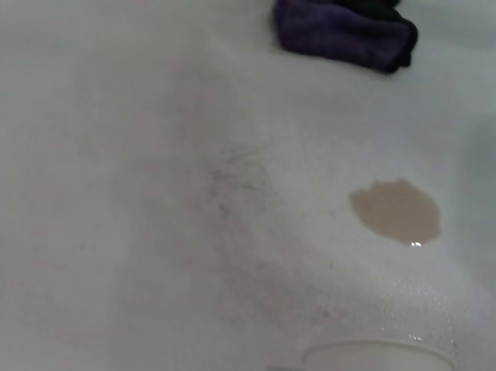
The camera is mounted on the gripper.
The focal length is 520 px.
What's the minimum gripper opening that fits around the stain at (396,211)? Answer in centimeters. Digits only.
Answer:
6
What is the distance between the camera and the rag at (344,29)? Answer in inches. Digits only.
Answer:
18
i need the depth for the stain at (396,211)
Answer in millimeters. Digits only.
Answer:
375
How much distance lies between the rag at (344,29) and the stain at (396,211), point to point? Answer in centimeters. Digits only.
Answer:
19
